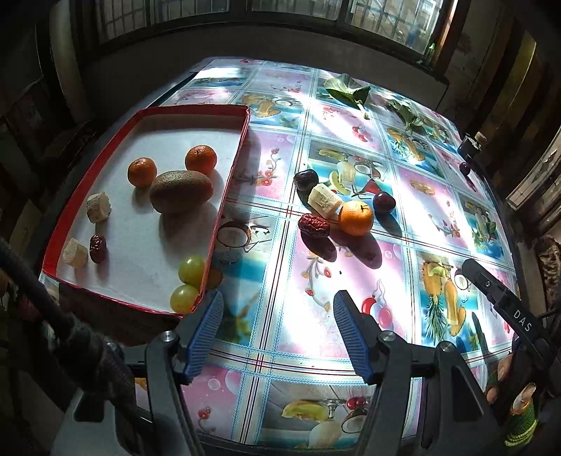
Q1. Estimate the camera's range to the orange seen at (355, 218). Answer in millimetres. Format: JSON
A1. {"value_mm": 193}

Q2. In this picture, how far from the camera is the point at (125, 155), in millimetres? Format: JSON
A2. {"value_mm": 242}

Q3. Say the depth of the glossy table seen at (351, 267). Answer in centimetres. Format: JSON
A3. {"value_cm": 19.6}

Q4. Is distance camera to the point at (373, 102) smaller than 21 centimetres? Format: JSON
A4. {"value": false}

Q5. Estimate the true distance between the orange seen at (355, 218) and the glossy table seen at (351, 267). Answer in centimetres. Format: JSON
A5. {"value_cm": 4.7}

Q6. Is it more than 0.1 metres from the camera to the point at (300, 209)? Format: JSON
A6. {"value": true}

